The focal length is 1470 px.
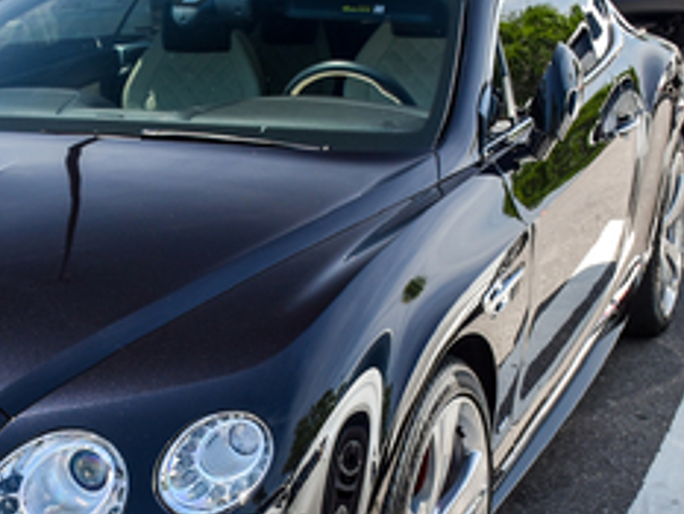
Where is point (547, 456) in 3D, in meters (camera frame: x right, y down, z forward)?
(0.64, 0.63, 4.72)

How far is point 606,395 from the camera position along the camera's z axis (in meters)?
5.33

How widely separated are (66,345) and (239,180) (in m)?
0.90

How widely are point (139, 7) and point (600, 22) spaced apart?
1821 millimetres

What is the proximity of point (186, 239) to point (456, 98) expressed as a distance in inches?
38.9

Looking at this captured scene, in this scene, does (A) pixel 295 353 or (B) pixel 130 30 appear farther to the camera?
(B) pixel 130 30

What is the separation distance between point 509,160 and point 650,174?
5.71 ft

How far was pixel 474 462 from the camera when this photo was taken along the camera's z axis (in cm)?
333

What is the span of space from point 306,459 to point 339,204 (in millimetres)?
851

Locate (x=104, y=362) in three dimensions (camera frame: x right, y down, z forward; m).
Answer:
(-0.42, 0.19, 2.57)

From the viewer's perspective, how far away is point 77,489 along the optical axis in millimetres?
2408

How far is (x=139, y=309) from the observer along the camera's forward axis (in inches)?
108

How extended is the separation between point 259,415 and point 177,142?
1322 millimetres

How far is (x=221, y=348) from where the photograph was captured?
2.63 meters

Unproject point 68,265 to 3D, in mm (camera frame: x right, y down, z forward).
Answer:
(-545, 15, 2908)

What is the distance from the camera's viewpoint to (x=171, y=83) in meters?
4.00

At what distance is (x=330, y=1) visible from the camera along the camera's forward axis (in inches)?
161

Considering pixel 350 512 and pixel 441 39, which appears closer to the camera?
pixel 350 512

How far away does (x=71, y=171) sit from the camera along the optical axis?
3.45 metres

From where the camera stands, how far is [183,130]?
3767mm
